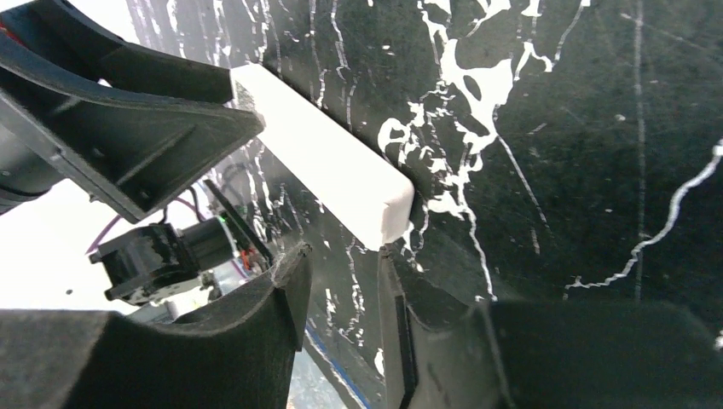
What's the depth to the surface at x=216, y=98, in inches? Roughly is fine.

10 in

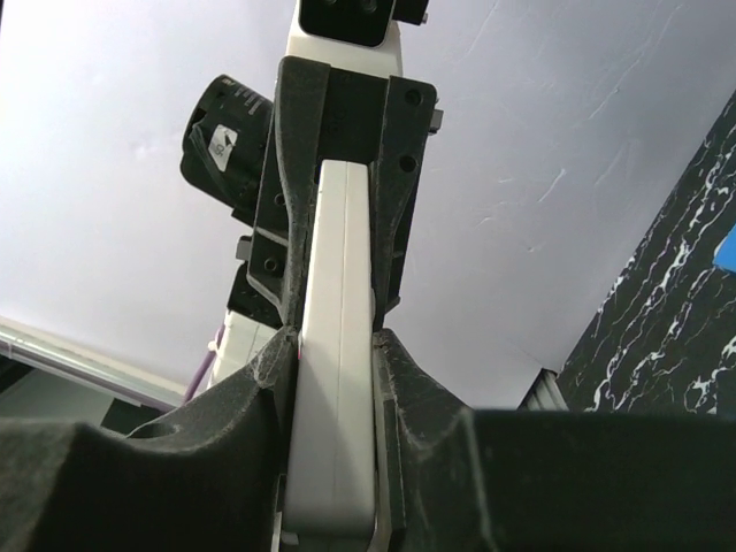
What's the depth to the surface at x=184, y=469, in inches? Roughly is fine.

2 in

